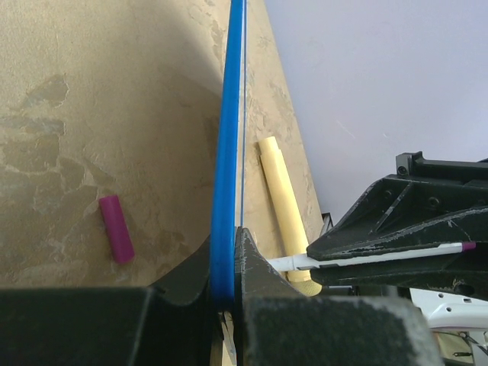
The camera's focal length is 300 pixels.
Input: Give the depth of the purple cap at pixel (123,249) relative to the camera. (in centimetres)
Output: 18.2
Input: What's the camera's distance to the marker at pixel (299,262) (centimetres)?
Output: 18.1
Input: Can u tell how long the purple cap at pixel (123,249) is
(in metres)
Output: 0.042
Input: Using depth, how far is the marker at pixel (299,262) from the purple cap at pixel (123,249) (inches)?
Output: 4.3
